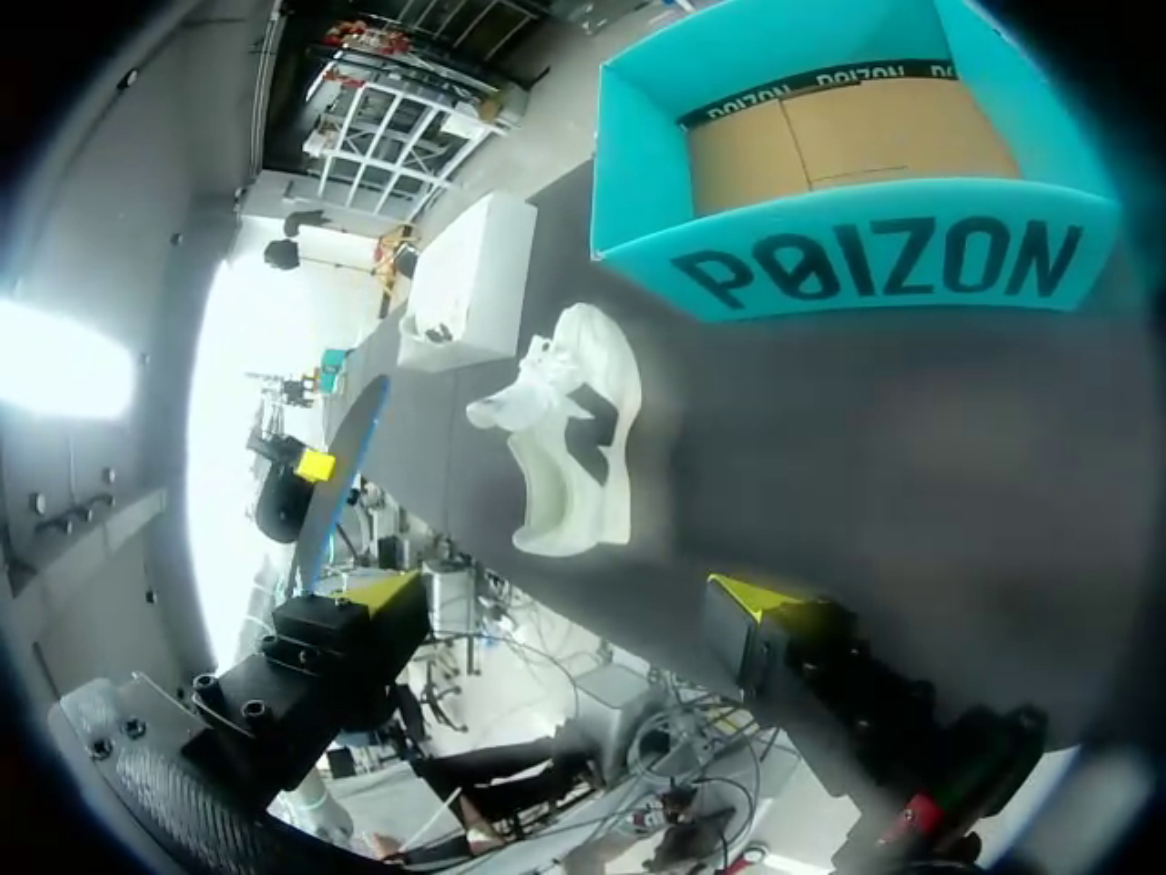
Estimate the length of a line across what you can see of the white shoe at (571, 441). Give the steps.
Physical size ≈ 23.8 cm
Edge pixels: (534, 340), (609, 542)
Apparent size = √((609 - 534)² + (542 - 340)²) = 215 px
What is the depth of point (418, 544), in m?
2.413
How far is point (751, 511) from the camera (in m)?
0.313
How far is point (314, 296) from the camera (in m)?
3.752
